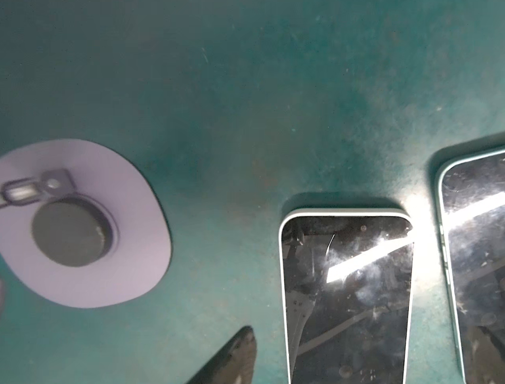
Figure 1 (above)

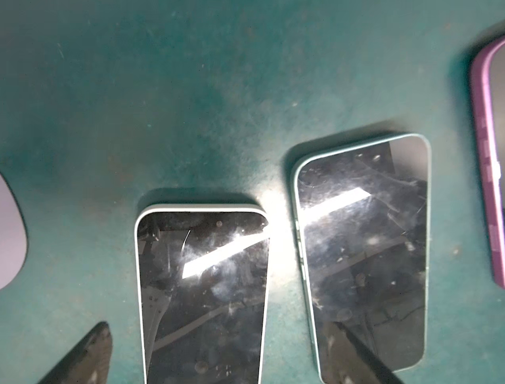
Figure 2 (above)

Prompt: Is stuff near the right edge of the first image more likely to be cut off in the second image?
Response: no

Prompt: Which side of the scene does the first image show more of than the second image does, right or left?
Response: left

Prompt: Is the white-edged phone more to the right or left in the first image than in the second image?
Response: right

